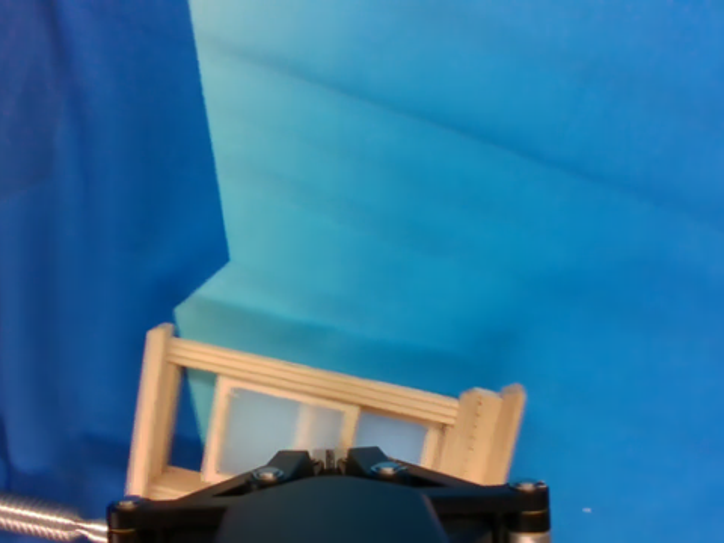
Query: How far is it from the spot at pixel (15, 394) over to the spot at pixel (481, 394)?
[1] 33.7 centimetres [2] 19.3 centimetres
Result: [2] 19.3 centimetres
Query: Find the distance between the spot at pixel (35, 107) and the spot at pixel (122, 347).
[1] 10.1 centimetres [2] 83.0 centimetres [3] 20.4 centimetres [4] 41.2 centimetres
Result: [1] 10.1 centimetres
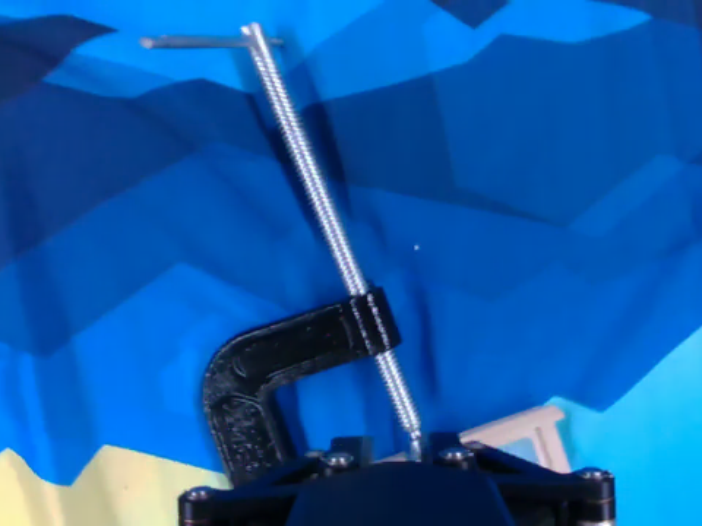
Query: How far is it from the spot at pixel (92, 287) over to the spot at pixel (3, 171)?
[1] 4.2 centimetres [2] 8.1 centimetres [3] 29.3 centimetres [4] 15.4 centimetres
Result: [2] 8.1 centimetres
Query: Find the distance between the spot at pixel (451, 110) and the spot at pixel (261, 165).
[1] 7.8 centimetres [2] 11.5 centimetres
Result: [2] 11.5 centimetres
